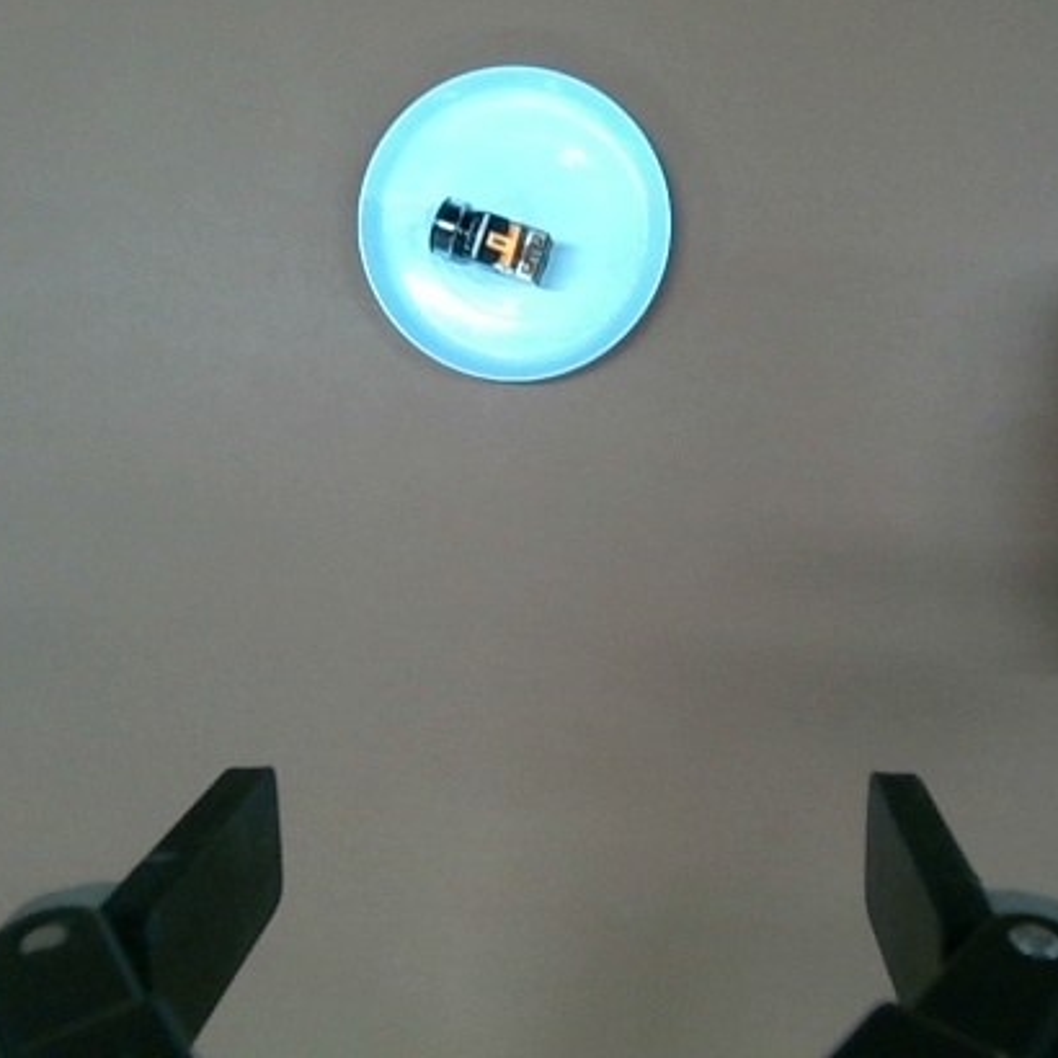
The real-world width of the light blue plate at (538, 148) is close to 0.18 m.
